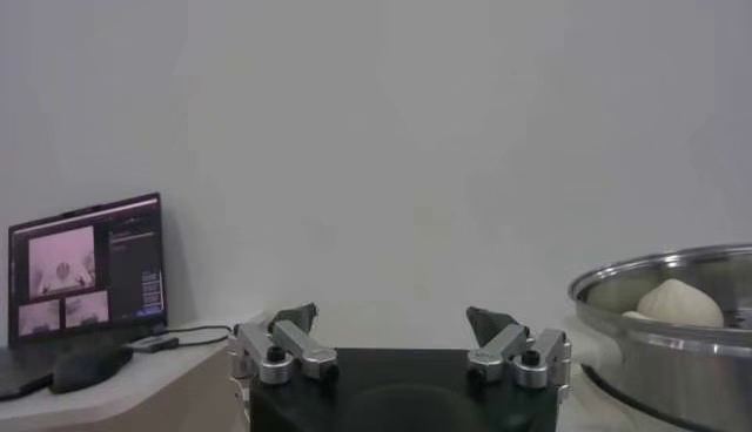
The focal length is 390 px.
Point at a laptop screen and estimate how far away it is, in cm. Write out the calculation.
Position in the image: (84, 261)
Endpoints: (75, 210), (94, 331)
Span in the image = sqrt((94 - 75)^2 + (331 - 210)^2) = 122 px
True span: about 24.9 cm
Distance from the camera = focal length * true span / span in the image = 390 * 24.9 / 122 = 79.6 cm
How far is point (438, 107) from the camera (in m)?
0.666
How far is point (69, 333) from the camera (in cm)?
74.4
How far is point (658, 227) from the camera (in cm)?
59.5
